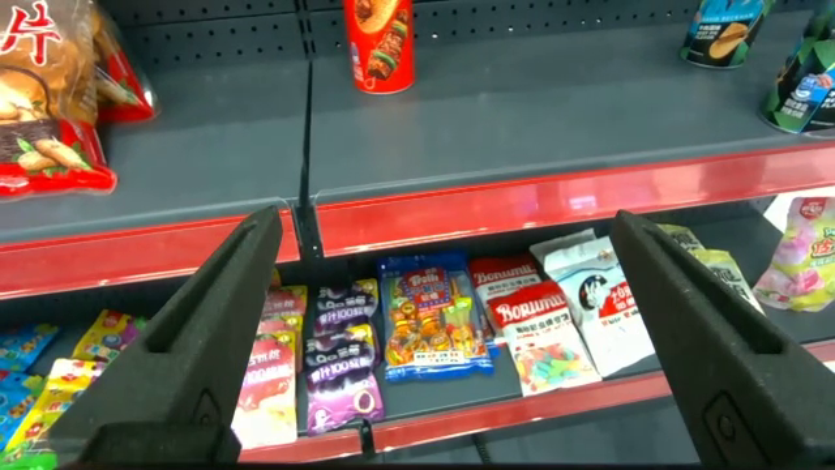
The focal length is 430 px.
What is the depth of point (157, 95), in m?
0.469
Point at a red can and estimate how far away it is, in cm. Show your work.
Location: (375, 41)
Opposite edges: (348, 47), (412, 45)
Size in the image = √((412 - 348)² + (47 - 45)²) = 64 px
Actual size ≈ 6.4 cm
Distance = focal length · actual size / size in the image = 430 · 6.4 / 64 = 43.0 cm
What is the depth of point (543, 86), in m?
0.445
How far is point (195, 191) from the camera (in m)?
0.332
